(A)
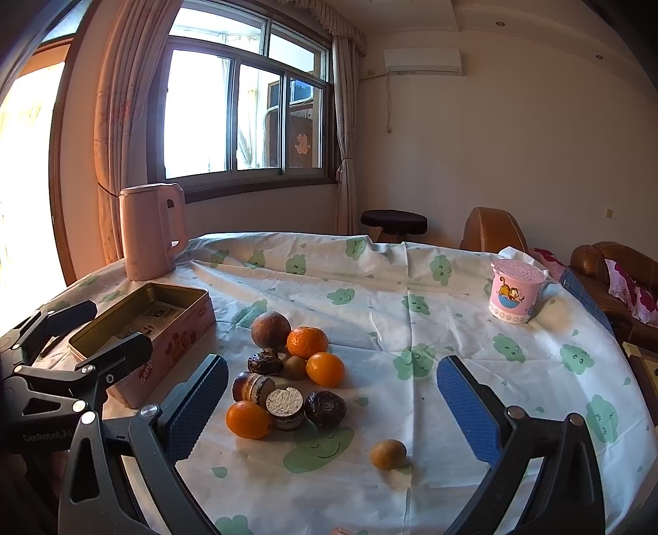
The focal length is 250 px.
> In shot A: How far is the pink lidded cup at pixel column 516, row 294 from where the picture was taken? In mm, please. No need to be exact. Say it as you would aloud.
three hundred nineteen millimetres
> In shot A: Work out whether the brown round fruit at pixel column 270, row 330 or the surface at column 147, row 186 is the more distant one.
the surface at column 147, row 186
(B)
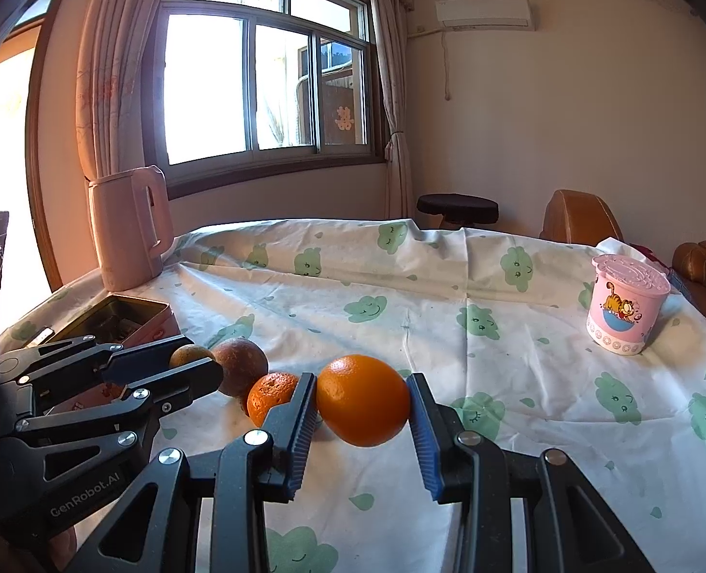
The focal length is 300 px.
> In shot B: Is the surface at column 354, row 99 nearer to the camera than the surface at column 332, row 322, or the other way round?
the surface at column 332, row 322
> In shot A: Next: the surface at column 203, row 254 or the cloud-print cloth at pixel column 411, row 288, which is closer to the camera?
the cloud-print cloth at pixel column 411, row 288
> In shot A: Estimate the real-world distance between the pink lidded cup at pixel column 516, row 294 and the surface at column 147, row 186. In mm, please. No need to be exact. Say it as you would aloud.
seven hundred thirty-five millimetres
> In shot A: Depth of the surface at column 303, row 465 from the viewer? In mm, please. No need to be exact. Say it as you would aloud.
one hundred sixty-one millimetres
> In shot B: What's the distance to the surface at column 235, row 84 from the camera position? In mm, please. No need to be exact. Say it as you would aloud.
one thousand two hundred twenty-nine millimetres
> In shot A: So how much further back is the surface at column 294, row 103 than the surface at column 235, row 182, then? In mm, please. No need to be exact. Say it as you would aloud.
two hundred ninety-two millimetres
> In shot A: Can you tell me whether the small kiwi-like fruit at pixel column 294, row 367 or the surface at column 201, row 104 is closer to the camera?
the small kiwi-like fruit at pixel column 294, row 367
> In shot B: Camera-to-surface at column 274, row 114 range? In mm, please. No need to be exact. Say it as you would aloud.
one thousand five hundred one millimetres
